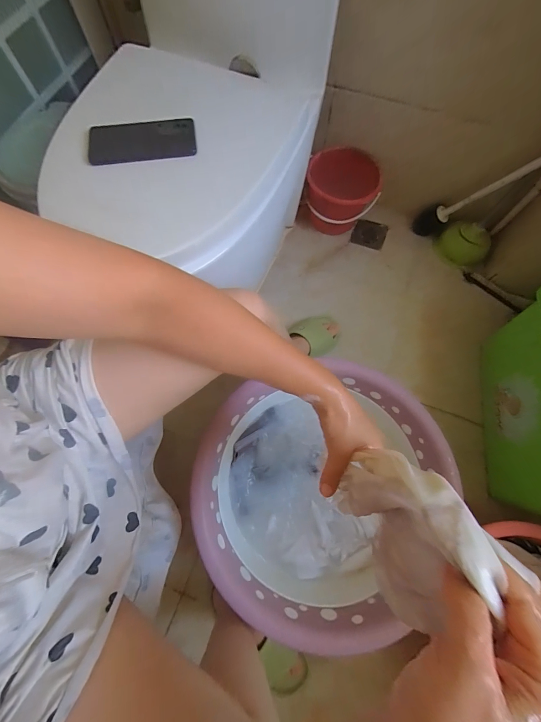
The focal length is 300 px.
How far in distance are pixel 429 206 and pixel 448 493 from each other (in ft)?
3.350

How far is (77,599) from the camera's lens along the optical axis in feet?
1.094

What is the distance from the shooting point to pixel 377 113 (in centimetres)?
79.9

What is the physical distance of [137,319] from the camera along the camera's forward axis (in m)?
0.247

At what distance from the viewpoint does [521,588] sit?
17.1 cm

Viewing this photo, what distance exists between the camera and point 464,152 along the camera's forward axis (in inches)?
33.03

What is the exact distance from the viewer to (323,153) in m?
0.857

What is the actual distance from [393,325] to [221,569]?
750mm

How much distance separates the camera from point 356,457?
0.319 m

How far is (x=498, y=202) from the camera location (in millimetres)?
815

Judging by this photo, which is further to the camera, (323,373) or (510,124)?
(510,124)

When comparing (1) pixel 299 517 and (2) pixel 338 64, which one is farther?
(2) pixel 338 64

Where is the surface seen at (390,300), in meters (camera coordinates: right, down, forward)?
(0.368, -0.185, 0.911)

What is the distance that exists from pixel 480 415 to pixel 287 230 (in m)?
0.775

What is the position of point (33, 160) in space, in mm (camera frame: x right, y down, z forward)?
(-483, -408, 605)

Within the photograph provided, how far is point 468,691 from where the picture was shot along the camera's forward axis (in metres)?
0.144

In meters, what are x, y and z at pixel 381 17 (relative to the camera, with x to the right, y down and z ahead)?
(0.246, -0.760, 0.659)

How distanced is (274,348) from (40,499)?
24.1cm

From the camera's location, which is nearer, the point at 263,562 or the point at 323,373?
the point at 323,373

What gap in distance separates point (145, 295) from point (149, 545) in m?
0.506

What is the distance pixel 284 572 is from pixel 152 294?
637 millimetres

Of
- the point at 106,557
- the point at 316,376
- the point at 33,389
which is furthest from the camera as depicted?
the point at 106,557

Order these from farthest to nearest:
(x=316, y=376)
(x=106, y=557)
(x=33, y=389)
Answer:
(x=106, y=557)
(x=33, y=389)
(x=316, y=376)
